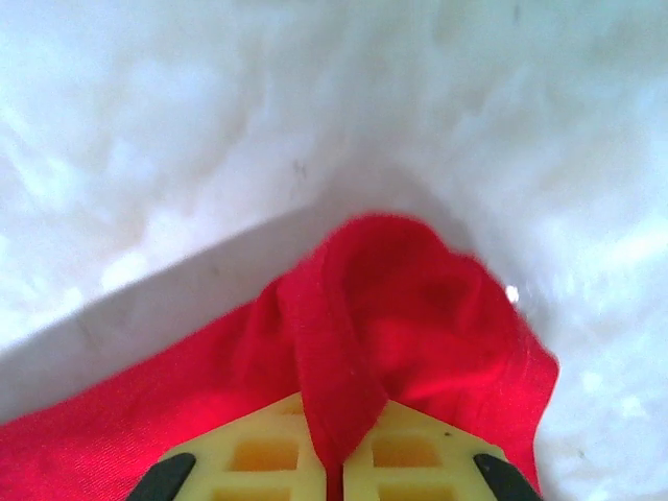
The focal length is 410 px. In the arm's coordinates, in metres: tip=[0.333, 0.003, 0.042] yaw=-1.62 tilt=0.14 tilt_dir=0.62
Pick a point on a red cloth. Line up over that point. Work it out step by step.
Red cloth: pixel (383, 315)
Where the gripper would land: (345, 334)
Gap right in the picture ≈ 0.011 m
Gap up in the picture ≈ 0.015 m
Picture right, in the arm's axes = (cos(yaw), sin(yaw)) = (cos(-1.62), sin(-1.62)) = (-0.049, -0.999)
Picture up, in the arm's axes = (-sin(yaw), cos(yaw)) = (0.999, -0.049)
Move = gap right · picture right + gap up · picture up = 0.011 · (-0.049, -0.999) + 0.015 · (0.999, -0.049) = (0.014, -0.012) m
Goal = tip + move = (0.333, 0.003) + (0.014, -0.012) = (0.347, -0.009) m
Distance to move = √(0.014² + (-0.012)²) = 0.018 m
Already lined up (within 0.02 m)? 0.018 < 0.02, so yes
